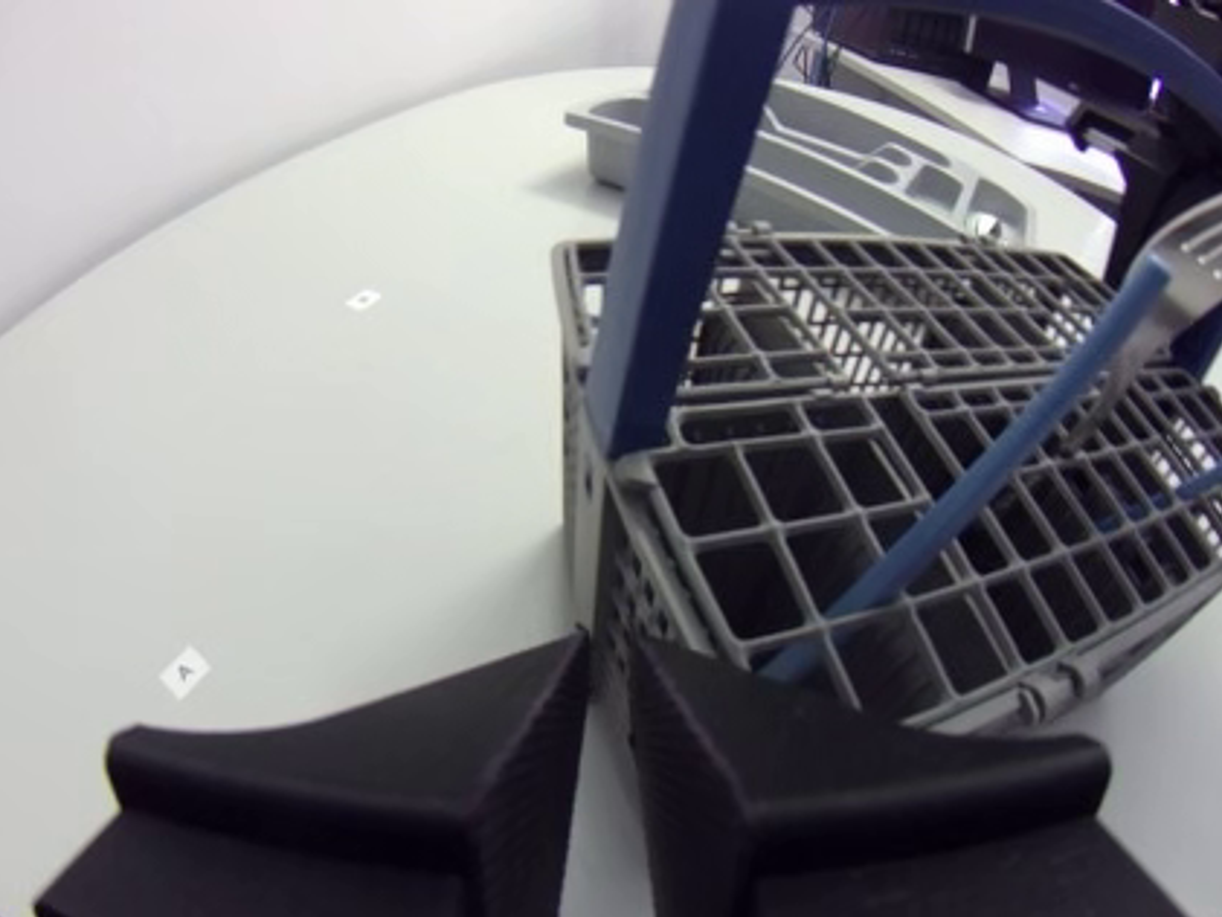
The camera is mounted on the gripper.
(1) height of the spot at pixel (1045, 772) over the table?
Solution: 16.6 centimeters
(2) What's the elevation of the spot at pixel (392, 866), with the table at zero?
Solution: 16.0 centimeters
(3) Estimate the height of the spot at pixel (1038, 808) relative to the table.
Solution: 16.4 centimeters
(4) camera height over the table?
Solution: 20.6 centimeters
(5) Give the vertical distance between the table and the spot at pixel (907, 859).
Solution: 16.2 centimeters
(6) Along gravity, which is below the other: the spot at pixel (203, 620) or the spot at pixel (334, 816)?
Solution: the spot at pixel (203, 620)
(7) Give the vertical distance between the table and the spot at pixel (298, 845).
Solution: 16.0 centimeters
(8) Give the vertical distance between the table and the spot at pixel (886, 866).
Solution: 16.2 centimeters
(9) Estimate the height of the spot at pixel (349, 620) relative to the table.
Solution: 0.0 centimeters
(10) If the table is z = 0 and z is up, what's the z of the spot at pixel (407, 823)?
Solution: 16.4 centimeters
